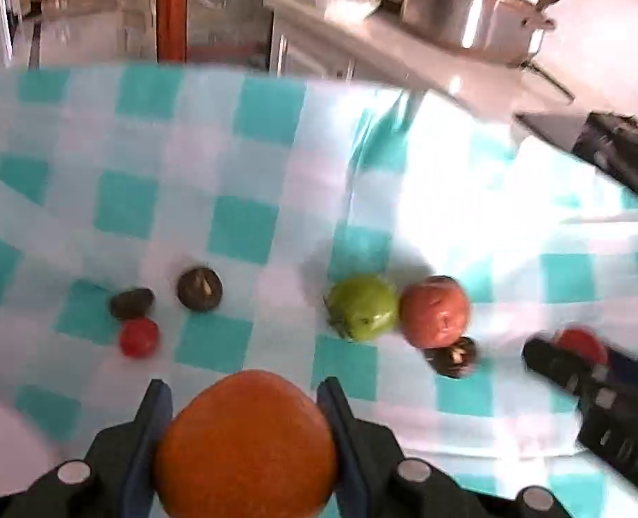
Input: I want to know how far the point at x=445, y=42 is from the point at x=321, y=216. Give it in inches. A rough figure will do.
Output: 26 in.
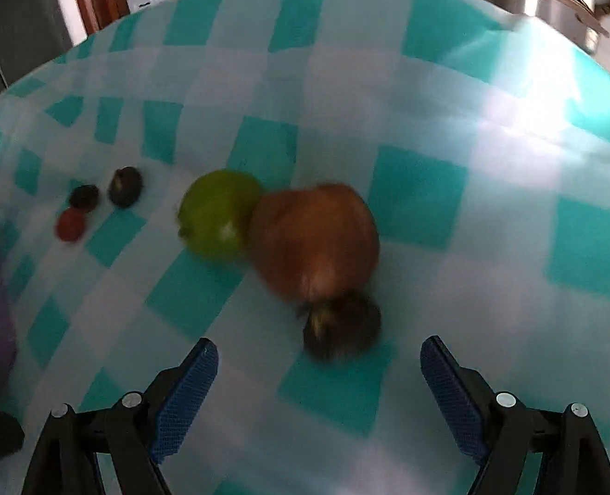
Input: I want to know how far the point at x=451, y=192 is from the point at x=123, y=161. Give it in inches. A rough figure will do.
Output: 12 in.
